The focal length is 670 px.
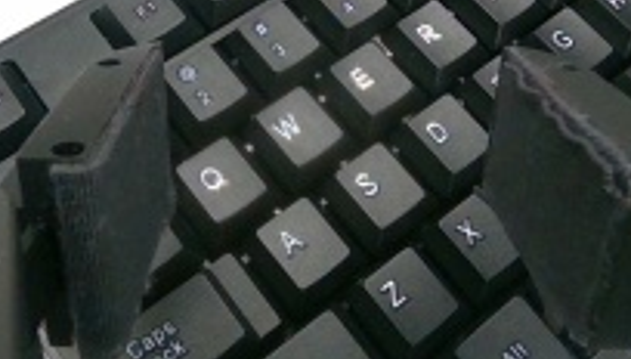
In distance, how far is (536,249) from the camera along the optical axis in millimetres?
93

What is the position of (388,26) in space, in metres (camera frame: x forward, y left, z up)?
(0.151, -0.016, 0.035)

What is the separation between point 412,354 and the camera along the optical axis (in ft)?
0.394

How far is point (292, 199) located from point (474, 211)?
3.5cm

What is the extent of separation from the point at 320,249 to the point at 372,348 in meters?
0.020

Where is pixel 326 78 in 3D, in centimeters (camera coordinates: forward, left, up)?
(14.1, -0.2, 2.1)

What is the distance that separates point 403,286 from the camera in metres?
0.124

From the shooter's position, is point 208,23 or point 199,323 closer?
point 199,323

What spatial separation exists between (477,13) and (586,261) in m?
0.084

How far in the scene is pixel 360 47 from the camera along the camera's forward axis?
143mm

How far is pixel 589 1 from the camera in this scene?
0.514 feet

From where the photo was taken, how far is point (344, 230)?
0.427 ft

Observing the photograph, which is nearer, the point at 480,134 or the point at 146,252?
the point at 146,252

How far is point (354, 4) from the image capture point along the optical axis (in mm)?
147

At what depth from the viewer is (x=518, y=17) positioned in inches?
5.97

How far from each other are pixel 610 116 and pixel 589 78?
0.012 meters

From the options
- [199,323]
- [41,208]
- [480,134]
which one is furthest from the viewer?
[480,134]

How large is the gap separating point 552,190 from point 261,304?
57 mm

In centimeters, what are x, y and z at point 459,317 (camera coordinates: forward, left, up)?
(12.4, -2.6, -2.5)

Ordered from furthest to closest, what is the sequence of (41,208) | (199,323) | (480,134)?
(480,134)
(199,323)
(41,208)

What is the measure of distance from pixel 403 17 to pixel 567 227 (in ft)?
0.266

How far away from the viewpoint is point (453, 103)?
14.0 cm
